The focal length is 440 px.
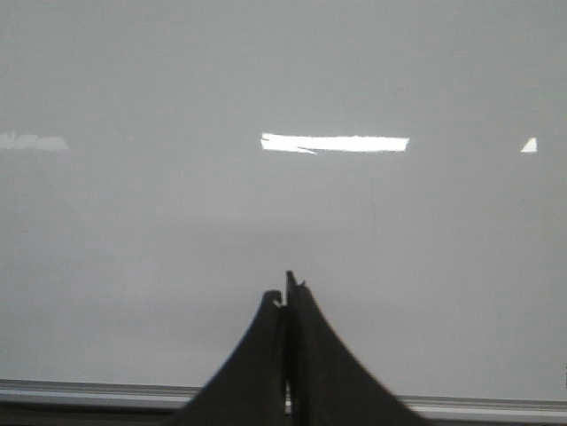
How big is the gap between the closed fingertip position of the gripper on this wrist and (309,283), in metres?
0.24

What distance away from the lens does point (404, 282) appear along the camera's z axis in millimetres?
349

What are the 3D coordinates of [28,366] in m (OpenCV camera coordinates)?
(-0.212, 0.138, 0.369)

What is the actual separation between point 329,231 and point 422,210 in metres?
0.07

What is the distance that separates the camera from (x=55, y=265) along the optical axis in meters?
0.36

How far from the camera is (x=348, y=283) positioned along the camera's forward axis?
0.35 meters

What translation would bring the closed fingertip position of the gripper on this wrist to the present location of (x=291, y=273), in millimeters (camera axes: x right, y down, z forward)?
(6, 24, 229)

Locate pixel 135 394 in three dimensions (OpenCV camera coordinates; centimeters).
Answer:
(-12.2, 16.0, 36.7)

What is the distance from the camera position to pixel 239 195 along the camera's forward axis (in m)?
0.35

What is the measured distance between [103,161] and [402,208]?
0.24 meters

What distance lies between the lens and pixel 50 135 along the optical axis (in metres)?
0.36

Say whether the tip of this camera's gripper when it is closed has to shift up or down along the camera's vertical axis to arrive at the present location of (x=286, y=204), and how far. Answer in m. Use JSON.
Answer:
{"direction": "up", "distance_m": 0.030}

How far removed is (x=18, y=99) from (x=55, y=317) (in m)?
0.18

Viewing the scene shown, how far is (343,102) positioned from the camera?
1.137 feet

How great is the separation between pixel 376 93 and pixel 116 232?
0.24 m

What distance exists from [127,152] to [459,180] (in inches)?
10.46

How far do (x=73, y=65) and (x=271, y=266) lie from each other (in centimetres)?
22.7

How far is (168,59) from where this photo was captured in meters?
0.35

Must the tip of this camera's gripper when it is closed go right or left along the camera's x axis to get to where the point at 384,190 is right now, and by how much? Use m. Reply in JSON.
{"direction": "right", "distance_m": 0.080}

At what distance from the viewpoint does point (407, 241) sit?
1.140ft

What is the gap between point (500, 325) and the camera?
13.68 inches

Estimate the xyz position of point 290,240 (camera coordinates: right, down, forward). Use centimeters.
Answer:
(0.8, 3.1, 35.1)
